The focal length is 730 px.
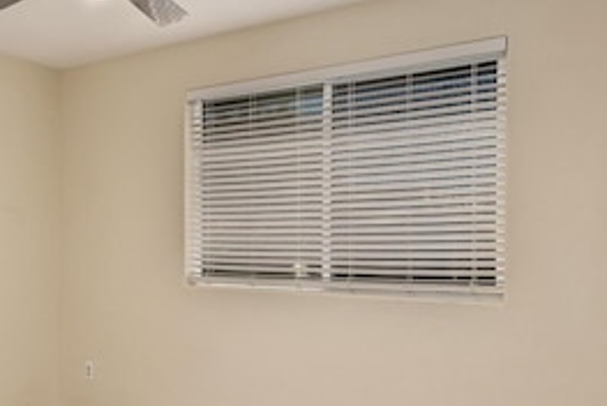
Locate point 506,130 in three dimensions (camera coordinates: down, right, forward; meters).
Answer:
(-0.34, 0.92, 3.79)

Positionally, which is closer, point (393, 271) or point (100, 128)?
point (393, 271)

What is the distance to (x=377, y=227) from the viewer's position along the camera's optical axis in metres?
4.04

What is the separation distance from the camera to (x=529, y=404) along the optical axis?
368 cm

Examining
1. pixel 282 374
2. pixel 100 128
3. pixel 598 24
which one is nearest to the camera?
pixel 598 24

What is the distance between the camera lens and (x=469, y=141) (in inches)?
152

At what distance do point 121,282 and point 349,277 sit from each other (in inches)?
67.2

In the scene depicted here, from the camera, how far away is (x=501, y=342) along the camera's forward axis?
3.75 metres

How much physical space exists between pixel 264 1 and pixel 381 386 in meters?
2.16

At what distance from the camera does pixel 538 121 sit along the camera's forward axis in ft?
12.2

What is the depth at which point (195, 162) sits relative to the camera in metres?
4.61

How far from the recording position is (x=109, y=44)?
4.70 metres

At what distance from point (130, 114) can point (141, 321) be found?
1435 mm

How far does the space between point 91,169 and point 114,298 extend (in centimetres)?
96

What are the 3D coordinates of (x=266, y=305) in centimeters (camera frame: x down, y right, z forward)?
(62, -24, 438)

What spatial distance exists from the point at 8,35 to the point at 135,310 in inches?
78.5

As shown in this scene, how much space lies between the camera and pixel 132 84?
4935mm

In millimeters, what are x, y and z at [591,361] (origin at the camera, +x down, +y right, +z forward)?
(712, 1234, 3572)

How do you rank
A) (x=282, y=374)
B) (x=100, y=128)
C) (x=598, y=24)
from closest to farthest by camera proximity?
(x=598, y=24) < (x=282, y=374) < (x=100, y=128)

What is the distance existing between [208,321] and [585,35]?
252 centimetres

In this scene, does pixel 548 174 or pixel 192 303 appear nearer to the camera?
pixel 548 174

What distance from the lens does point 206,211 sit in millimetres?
4568
